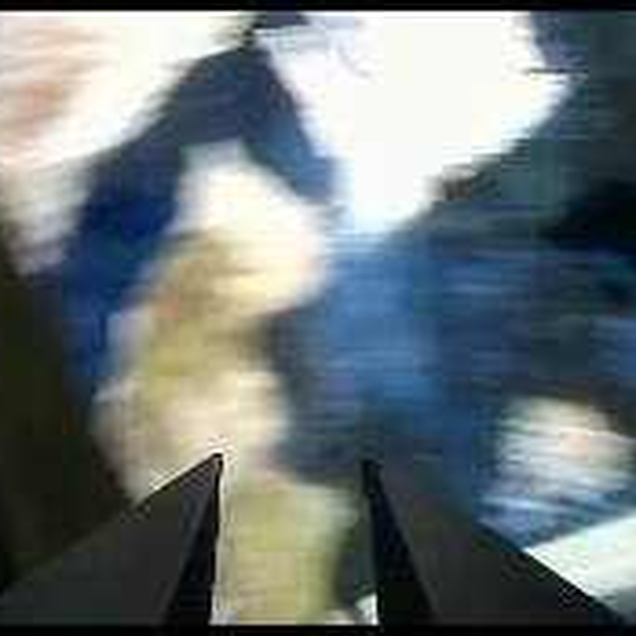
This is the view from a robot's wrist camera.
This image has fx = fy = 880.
Tell me the distance from the viewpoint to the point at [487, 213]. Use inches. -> Estimated at 10.4 inches.
How far is the point at [466, 469] from me, looking through this camera, in inches? -> It's 11.5 inches away.
How long would a straight line from the point at [466, 469] to the point at [473, 246] be, in inches? -> Straight line: 2.9 inches.
Say the depth of the point at [473, 246]. Use inches. -> Roughly 10.6 inches.
Work out how far the point at [466, 71] is from the camera's viewpoint. Use inches. -> The depth is 10.1 inches.
Is the point at [265, 34] in excess of 8.3 inches from the lens? -> yes
How far away does the point at [254, 144] sit from the point where this was shot, in inches? -> Close to 11.7 inches.
